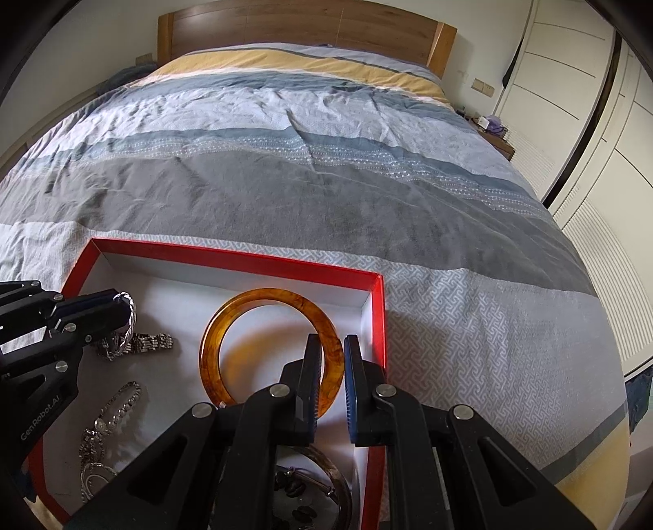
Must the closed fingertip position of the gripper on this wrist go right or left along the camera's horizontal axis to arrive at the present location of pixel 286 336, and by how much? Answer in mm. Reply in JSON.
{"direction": "left", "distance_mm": 27}

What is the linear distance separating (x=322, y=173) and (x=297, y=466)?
0.26m

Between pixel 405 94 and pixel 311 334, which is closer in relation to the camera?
pixel 311 334

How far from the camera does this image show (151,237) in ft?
0.57

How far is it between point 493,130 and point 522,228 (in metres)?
1.38

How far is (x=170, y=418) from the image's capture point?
0.10m

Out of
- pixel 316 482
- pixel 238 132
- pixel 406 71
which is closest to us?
pixel 316 482

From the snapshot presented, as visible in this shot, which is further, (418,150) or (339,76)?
(339,76)

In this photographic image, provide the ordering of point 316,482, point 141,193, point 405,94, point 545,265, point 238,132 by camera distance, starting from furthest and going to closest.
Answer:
point 405,94 → point 238,132 → point 545,265 → point 141,193 → point 316,482

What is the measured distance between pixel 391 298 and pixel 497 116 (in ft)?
6.12

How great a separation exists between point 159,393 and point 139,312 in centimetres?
5.8

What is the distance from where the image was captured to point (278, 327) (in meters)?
0.14

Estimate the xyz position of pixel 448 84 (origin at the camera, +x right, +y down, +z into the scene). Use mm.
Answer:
(742, -1240, 1123)

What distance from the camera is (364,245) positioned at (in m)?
0.20

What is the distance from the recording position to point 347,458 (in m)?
0.10

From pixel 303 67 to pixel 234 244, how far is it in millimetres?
1043

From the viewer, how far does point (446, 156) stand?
1.266ft

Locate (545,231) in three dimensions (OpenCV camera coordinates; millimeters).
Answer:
(349, -76, 298)

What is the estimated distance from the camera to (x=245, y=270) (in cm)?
13.4

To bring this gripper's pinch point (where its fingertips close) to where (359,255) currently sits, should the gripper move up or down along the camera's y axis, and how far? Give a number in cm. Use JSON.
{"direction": "up", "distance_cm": 5.3}

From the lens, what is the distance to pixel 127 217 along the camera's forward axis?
7.22 inches

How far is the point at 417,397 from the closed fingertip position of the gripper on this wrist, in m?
0.06

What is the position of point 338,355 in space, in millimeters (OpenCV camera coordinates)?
(3, 37, 116)

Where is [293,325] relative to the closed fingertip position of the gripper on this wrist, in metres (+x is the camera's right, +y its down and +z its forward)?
(-0.024, -0.008, 0.016)

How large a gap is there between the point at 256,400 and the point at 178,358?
0.09 m

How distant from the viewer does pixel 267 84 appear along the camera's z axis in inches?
21.94

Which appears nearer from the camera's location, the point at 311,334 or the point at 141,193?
the point at 311,334
